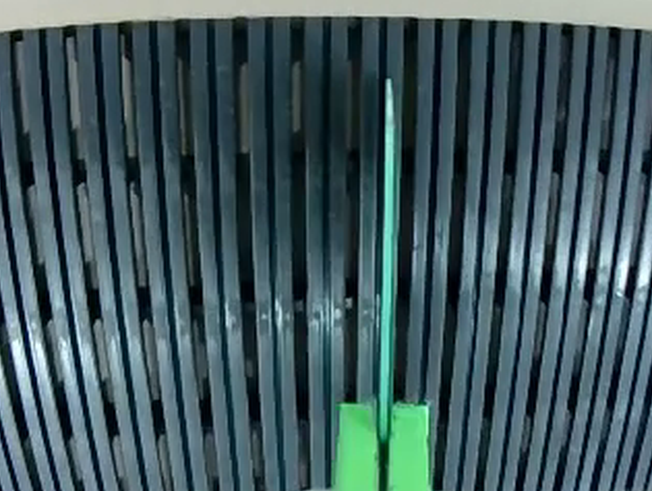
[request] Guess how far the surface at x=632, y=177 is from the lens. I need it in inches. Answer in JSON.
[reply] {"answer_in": 8.7}
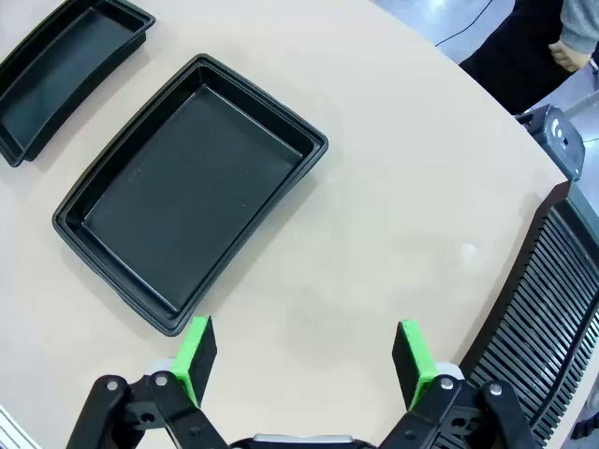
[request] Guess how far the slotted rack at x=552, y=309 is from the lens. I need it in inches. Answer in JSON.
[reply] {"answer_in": 10.9}
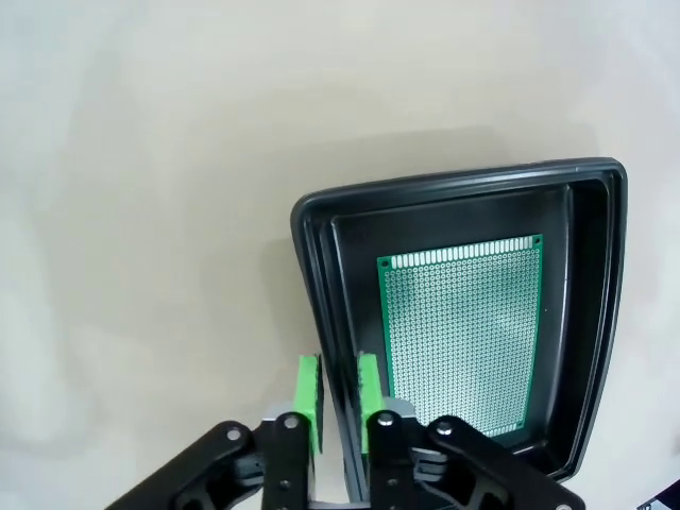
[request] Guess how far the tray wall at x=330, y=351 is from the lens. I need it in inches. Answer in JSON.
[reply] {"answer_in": 5.2}
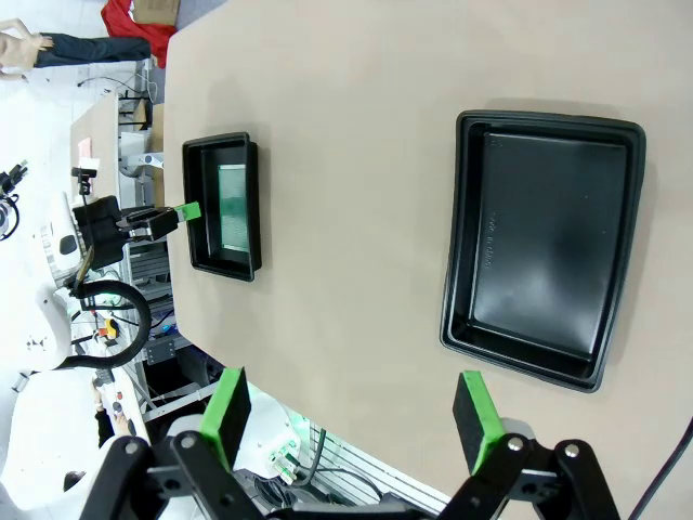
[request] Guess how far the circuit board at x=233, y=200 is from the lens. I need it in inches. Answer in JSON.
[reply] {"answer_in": 20.2}
